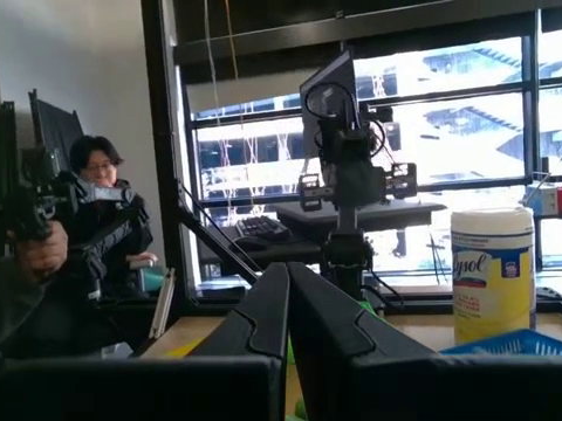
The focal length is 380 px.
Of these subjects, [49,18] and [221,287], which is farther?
[49,18]

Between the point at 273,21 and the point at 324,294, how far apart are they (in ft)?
12.38

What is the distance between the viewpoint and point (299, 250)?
3.690 feet

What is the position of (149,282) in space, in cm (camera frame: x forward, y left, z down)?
(174.2, 62.1, 33.9)

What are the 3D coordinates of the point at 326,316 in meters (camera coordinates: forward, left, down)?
(0.073, -0.008, 0.020)

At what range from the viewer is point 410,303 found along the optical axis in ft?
2.49

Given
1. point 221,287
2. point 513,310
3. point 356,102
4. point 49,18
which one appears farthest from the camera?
point 49,18

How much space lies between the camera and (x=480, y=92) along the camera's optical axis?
133.78 inches

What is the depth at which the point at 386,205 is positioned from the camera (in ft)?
4.20

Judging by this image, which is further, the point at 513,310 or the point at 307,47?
the point at 307,47

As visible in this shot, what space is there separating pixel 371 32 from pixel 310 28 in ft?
1.74

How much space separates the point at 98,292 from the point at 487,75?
3.62 m

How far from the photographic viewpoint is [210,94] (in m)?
3.66

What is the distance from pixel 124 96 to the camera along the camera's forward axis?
334.3 cm

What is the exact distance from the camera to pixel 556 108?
332.7cm

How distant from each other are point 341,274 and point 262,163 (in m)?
2.95

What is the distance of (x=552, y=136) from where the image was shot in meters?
3.34

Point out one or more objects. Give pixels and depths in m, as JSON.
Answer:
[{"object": "person", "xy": [96, 170], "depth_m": 1.670}]
